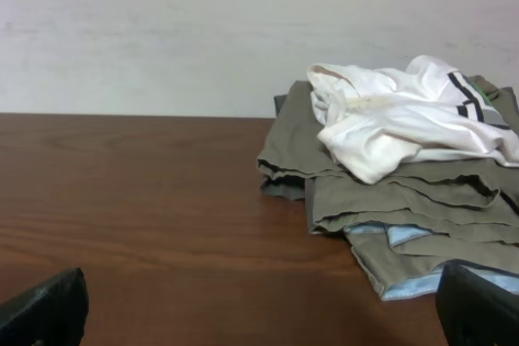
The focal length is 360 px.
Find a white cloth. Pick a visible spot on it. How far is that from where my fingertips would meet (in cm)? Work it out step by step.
Where the fingertips would meet: at (258, 296), depth ≈ 9.5 cm
White cloth: at (399, 116), depth ≈ 35.8 cm
Forward = object depth - fingertip depth = 35.8 - 9.5 = 26.3 cm
Right of the fingertips ≈ 14.2 cm
Down from the fingertips ≈ -8.4 cm
Distance = √(forward² + right² + down²) = √(26.3² + 14.2² + (-8.4)²) = 31.0 cm
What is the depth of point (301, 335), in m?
0.27
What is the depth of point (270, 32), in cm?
54.9
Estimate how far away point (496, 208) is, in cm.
30.6
